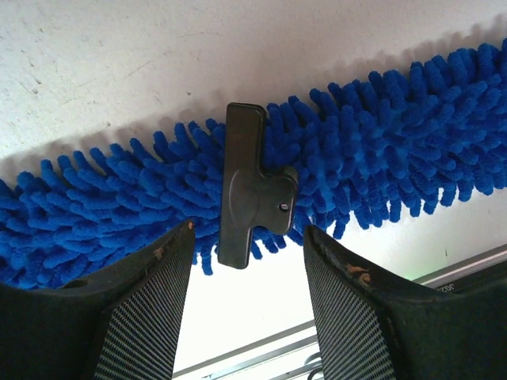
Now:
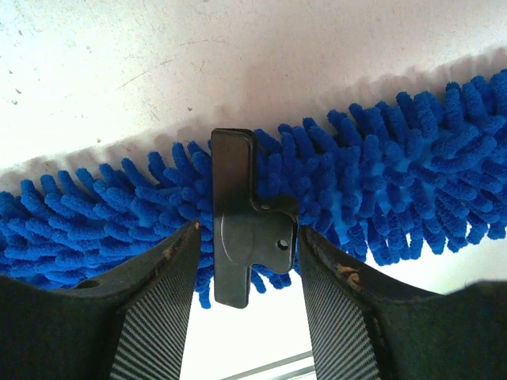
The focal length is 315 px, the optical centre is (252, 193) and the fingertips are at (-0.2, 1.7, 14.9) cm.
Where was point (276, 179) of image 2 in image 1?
[270, 148]
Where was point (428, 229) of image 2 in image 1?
[403, 190]
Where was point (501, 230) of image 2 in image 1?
[466, 189]
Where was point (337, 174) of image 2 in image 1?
[319, 143]
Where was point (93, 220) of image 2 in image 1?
[106, 192]
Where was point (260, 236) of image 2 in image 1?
[264, 200]
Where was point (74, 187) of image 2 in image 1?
[88, 165]
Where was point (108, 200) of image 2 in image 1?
[119, 173]
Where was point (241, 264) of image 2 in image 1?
[244, 226]
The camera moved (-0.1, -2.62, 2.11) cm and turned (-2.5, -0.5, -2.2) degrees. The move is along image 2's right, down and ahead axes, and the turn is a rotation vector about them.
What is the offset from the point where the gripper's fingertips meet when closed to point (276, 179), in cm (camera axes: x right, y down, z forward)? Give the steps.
In image 1: (270, 148)
Lens distortion: small
Without the rotation = (270, 148) rotated by (2.5, 0.5, 2.2) degrees = (275, 135)
Parallax in y = 135 − 179 = -44 px
Pixels from centre = 135 − 193 = -58 px
Depth = (focal length × move down − pixels from centre × move ahead) / parallax = (315 × (-2.62) − (-58) × 2.11) / (-44) = (-825.3 − (-122.38)) / (-44) = -702.92 / (-44) = 16.0 cm
Right of the camera = (x − centre x) × depth / focal length = (276 − 252) × 16.0 / 315 = 1.2 cm
Down from the camera = (y − centre y) × depth / focal length = (179 − 193) × 16.0 / 315 = -0.7 cm
Offset = (right, down, depth) − fingertips = (1.2, -0.7, 16.0) − (-0.2, 1.7, 14.9) = (1.4, -2.4, 1.1) cm
Would the fingertips close on that exact spot? no
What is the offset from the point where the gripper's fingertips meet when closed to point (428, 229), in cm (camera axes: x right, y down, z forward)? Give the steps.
In image 1: (403, 190)
Lens distortion: small
Without the rotation = (403, 190) rotated by (2.5, 0.5, 2.2) degrees = (407, 182)
Parallax in y = 182 − 229 = -47 px
Pixels from centre = 182 − 193 = -11 px
Depth = (focal length × move down − pixels from centre × move ahead) / parallax = (315 × (-2.62) − (-11) × 2.11) / (-47) = (-825.3 − (-23.21)) / (-47) = -802.09 / (-47) = 17.1 cm
Right of the camera ≈ 9.7 cm
Down from the camera ≈ 2.0 cm
Offset = (right, down, depth) − fingertips = (9.7, 2.0, 17.1) − (-0.2, 1.7, 14.9) = (9.9, 0.3, 2.2) cm
Would the fingertips close on that exact spot? no
